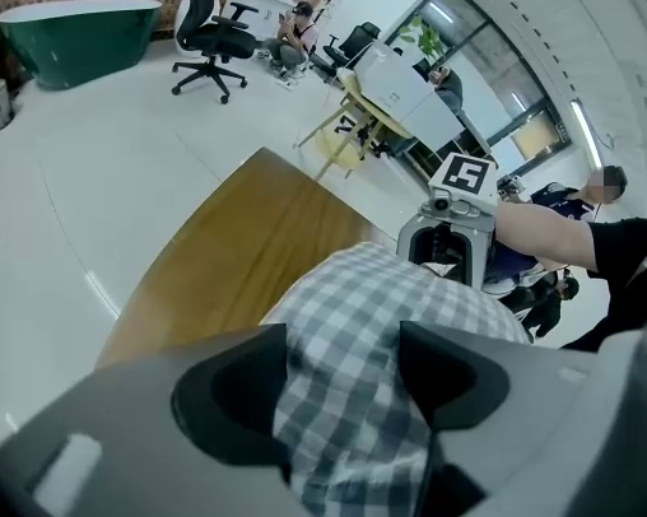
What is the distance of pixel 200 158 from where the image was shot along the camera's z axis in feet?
3.014

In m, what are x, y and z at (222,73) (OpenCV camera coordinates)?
(-0.845, -1.408, 1.026)

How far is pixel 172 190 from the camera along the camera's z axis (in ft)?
2.634

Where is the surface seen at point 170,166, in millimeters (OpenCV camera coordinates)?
(-823, -456, 812)

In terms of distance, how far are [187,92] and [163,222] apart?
1048mm

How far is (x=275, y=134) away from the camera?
4.217ft

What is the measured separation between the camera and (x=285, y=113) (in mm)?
1420

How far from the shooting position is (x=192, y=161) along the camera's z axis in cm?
89.2

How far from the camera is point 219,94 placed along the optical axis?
1.085 metres

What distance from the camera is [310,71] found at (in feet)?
6.511

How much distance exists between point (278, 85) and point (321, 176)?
121.5cm

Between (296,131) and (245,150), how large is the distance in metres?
0.565

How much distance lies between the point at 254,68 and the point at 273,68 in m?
0.317

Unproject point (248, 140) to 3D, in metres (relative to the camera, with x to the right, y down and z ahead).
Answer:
(-0.525, -0.784, 1.136)

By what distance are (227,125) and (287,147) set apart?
45.9 centimetres

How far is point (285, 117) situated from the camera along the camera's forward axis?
1403mm

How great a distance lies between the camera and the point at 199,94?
3.237ft
